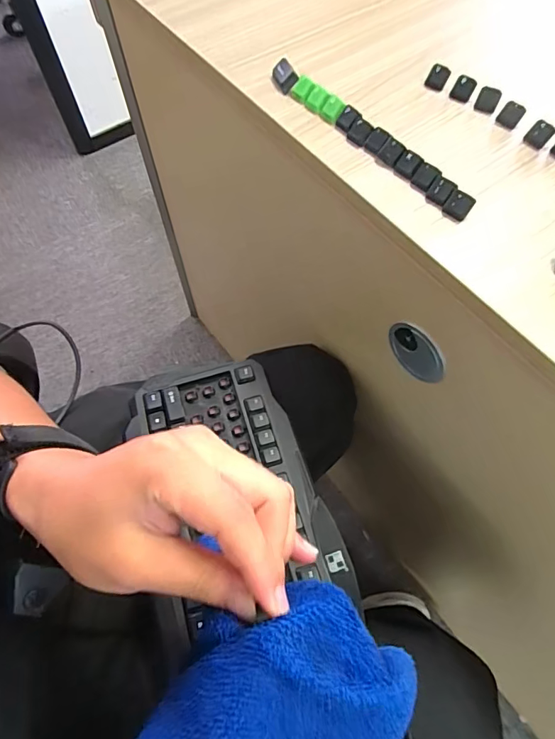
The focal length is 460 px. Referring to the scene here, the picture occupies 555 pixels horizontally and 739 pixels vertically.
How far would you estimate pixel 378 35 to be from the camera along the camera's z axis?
45.1 centimetres

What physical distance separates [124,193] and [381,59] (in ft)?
3.71

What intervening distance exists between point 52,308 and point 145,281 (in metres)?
0.25

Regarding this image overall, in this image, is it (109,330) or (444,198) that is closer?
(444,198)

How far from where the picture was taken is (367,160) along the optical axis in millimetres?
371

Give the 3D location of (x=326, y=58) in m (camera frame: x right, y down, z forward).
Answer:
(0.047, -0.300, 0.440)

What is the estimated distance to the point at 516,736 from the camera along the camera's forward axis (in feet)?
2.71

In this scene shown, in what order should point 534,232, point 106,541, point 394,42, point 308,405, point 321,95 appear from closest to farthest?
point 106,541
point 534,232
point 321,95
point 394,42
point 308,405

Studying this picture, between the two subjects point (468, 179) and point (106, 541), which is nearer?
point (106, 541)

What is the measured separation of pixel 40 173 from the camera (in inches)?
56.95

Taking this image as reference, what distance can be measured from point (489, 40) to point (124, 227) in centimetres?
109.2

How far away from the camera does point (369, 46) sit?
0.45 metres

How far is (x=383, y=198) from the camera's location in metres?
0.35

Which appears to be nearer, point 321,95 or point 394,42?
point 321,95

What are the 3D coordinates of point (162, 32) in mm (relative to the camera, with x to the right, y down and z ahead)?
(-119, -349, 473)

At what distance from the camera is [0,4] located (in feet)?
5.78

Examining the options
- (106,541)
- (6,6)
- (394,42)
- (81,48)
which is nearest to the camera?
(106,541)

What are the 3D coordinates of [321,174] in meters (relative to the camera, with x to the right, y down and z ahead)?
(0.036, -0.161, 0.377)

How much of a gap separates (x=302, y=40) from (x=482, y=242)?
0.29 meters

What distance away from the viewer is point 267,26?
45.5 centimetres

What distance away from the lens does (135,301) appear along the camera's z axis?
1.22 meters

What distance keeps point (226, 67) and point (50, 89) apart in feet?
4.84

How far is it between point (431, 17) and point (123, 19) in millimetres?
341
